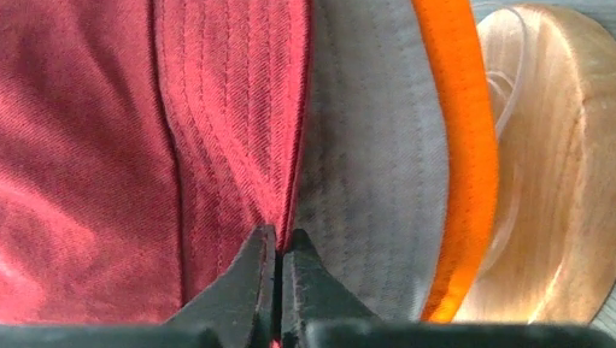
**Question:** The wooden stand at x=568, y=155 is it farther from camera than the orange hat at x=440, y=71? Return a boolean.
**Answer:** True

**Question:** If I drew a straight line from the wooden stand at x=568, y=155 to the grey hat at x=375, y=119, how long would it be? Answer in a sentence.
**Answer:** That's roughly 7.3 cm.

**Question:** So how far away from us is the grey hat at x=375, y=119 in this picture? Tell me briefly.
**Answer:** Maybe 14.2 cm.

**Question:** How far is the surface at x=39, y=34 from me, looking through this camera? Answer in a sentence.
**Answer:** The camera is 15.7 cm from the surface at x=39, y=34.

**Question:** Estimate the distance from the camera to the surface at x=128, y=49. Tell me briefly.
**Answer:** Close to 15.3 cm.

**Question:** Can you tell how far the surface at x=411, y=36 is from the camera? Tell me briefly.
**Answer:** 14.2 cm from the camera.

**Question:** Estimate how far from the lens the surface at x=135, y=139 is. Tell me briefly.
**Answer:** Estimated at 15.0 cm.

